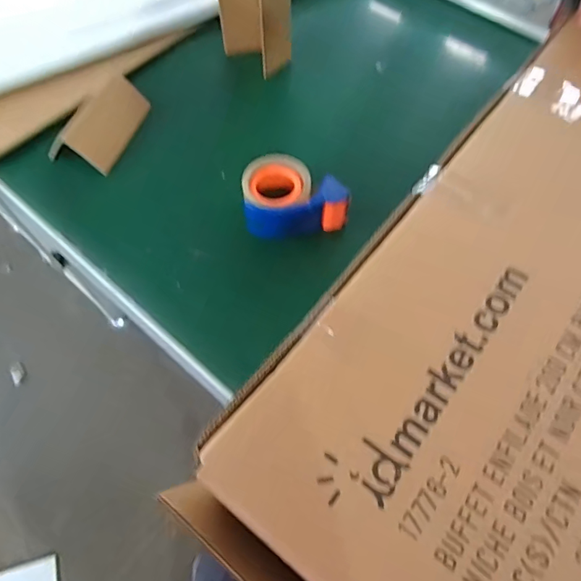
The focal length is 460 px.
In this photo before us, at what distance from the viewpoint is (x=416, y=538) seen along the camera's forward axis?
32.8 centimetres

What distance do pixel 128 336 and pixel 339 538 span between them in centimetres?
101.4

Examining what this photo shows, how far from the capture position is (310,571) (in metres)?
0.32

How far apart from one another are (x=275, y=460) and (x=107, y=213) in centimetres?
52.3

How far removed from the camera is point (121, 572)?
3.456 feet

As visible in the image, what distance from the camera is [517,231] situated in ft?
1.43

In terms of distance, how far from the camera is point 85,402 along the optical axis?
1191 mm

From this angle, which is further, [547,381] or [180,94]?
[180,94]

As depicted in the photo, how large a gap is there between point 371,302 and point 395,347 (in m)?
0.05

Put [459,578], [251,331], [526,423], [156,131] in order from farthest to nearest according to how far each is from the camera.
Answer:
[156,131], [251,331], [526,423], [459,578]

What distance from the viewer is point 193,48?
808mm

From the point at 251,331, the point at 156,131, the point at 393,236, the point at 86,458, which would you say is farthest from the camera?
the point at 86,458

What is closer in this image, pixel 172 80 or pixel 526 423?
pixel 526 423

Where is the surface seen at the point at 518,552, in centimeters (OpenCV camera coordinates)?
(15.8, 18.2, 32.3)

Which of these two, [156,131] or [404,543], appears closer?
[404,543]

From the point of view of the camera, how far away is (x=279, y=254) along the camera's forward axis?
2.117ft

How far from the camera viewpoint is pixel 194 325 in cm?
61.8

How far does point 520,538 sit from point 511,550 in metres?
0.01

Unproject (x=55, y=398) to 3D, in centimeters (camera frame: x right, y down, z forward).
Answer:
(-61.1, 28.2, 118.0)

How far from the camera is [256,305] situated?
64.0cm

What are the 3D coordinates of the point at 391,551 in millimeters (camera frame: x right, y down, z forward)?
(71, 185, 326)

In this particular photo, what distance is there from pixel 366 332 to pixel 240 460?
0.490 ft

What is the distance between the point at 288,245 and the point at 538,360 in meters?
0.35
